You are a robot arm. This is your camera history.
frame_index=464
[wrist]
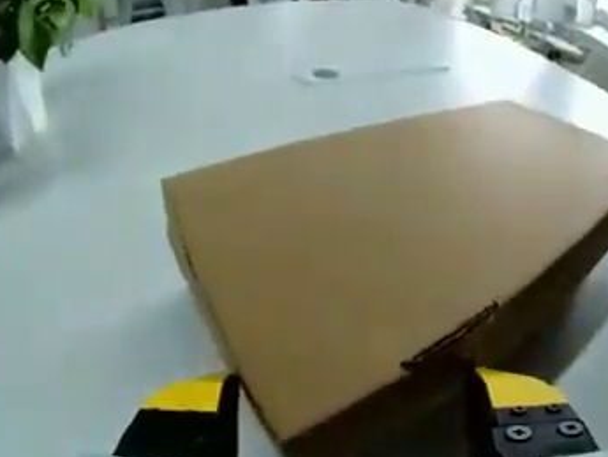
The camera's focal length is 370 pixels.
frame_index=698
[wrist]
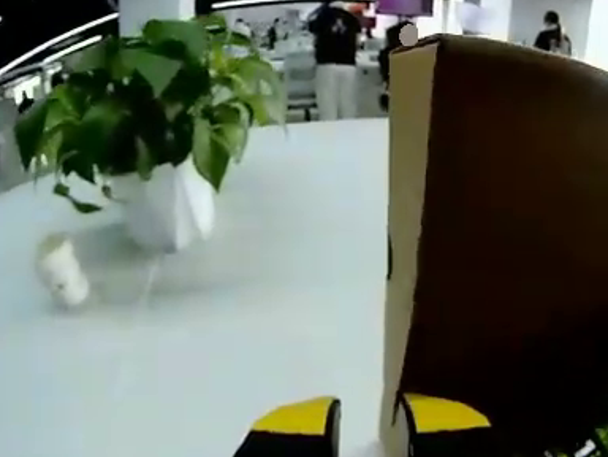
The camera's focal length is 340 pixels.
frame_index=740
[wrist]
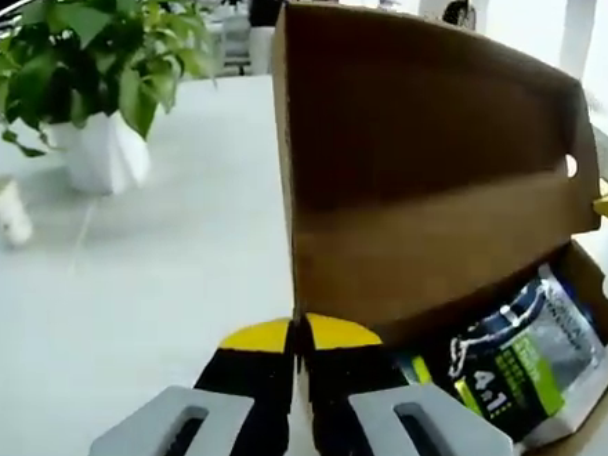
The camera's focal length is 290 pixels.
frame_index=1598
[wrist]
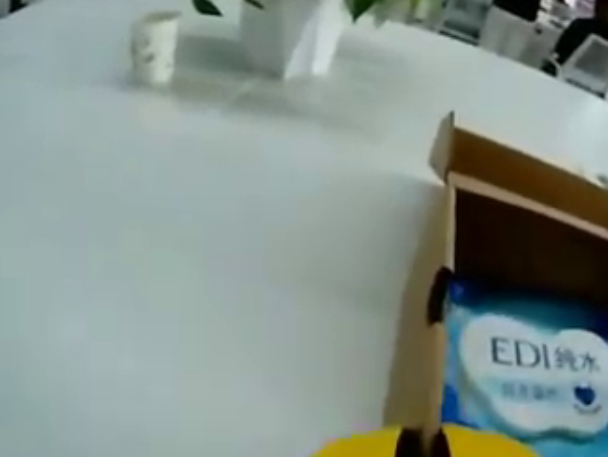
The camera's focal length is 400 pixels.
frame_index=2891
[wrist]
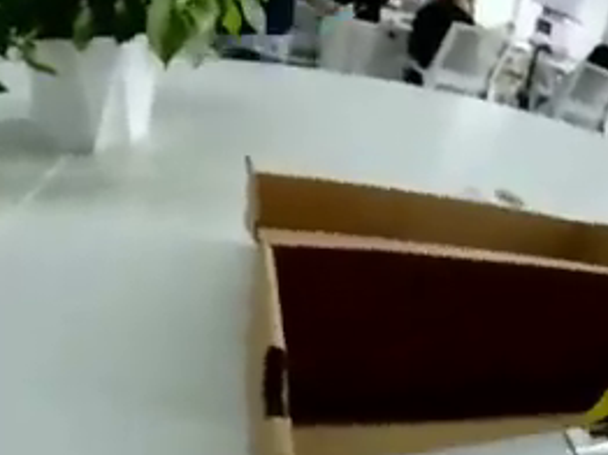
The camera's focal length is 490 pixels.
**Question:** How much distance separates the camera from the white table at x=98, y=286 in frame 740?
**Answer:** 25.0 cm or so.

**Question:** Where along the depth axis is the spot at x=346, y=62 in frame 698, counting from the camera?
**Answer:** Somewhere near 250.1 cm.

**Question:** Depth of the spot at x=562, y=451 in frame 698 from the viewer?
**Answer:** I'd estimate 13.3 cm.

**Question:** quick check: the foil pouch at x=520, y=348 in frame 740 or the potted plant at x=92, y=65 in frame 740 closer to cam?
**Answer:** That would be the foil pouch.

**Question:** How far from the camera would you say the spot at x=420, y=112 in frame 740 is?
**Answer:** Approximately 14.8 cm.

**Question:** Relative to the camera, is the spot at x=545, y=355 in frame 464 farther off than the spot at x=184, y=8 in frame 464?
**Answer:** no

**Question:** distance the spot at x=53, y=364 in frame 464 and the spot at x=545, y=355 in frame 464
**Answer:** Just about 34.1 cm.

